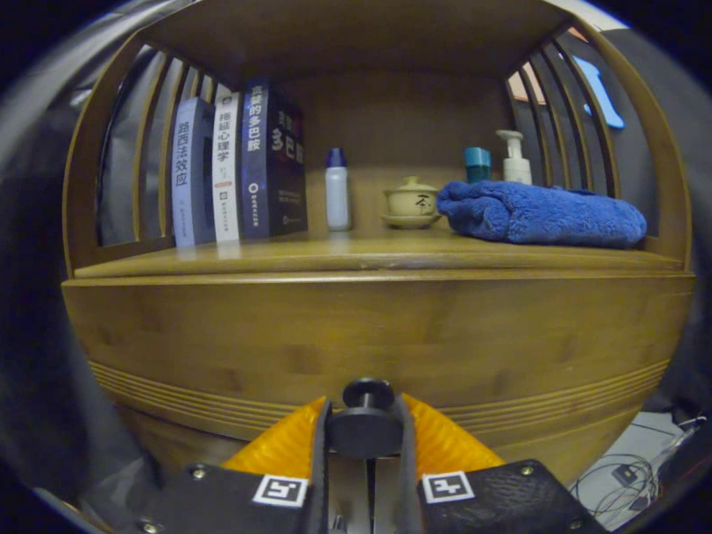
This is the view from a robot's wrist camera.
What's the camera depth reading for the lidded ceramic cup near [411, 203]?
0.374 m
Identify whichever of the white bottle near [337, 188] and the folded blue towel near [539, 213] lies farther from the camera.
The white bottle
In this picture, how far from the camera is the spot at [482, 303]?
0.132 m
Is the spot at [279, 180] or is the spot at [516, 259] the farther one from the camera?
The spot at [279, 180]
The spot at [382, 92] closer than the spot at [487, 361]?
Nope
